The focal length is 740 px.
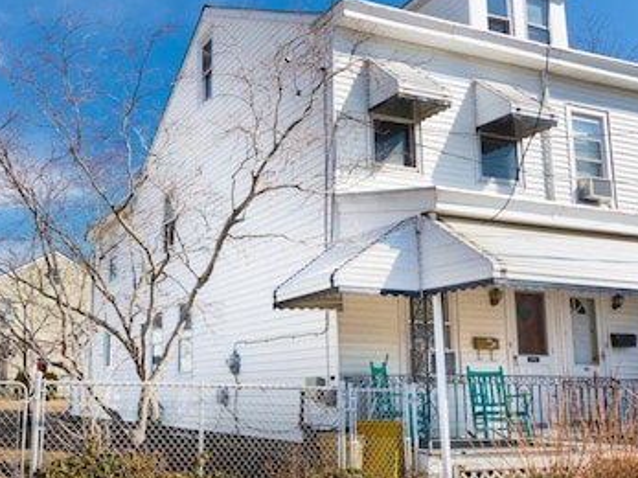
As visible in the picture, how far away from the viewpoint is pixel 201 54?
54.1ft

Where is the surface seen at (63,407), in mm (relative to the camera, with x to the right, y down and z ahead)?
(-6509, 4293, 18061)

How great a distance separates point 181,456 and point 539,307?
6818mm

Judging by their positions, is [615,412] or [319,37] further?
[319,37]

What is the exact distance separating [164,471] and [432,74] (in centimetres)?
877

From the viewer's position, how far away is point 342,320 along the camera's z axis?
449 inches

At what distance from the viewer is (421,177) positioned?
13049 millimetres

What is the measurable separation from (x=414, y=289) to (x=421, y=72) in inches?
178

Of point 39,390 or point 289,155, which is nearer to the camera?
point 39,390

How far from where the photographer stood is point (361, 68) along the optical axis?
41.7ft

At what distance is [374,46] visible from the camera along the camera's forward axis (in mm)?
12986

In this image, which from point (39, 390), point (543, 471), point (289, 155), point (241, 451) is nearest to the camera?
point (39, 390)

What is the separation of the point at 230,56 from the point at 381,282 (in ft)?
23.9

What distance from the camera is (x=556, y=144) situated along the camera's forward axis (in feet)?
48.2

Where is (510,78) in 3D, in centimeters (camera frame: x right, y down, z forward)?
(344, -293, 1447)

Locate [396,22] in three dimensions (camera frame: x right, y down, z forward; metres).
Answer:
(1.24, -3.59, 12.92)

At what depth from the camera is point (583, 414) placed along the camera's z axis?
1060cm

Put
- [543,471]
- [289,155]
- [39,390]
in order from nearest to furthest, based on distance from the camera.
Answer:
[39,390], [543,471], [289,155]

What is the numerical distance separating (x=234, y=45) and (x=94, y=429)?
29.6ft

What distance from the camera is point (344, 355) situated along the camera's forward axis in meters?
11.3

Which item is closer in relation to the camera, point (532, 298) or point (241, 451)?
point (241, 451)

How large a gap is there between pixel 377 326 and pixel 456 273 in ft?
7.24

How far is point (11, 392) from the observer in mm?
10329
